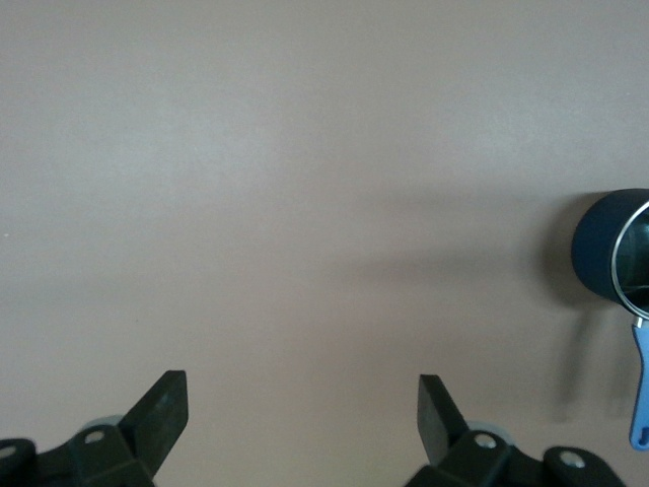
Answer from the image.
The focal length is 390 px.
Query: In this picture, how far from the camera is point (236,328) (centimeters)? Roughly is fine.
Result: 57 cm
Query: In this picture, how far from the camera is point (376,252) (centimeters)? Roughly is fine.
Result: 55 cm
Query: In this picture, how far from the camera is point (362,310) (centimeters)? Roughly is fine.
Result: 57 cm
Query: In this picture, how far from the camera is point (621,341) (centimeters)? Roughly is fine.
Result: 59 cm
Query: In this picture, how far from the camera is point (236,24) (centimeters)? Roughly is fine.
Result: 49 cm
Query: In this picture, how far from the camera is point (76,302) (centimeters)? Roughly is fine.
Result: 55 cm
